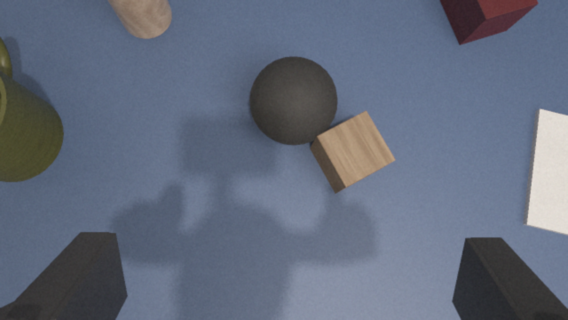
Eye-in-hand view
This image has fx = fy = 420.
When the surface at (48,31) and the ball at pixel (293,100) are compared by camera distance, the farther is the surface at (48,31).
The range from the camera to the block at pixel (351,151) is 11.9 in.
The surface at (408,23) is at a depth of 14.6 in.
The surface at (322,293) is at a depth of 12.7 in.
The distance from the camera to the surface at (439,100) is 14.1 in.
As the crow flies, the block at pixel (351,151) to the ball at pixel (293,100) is 2.3 in.
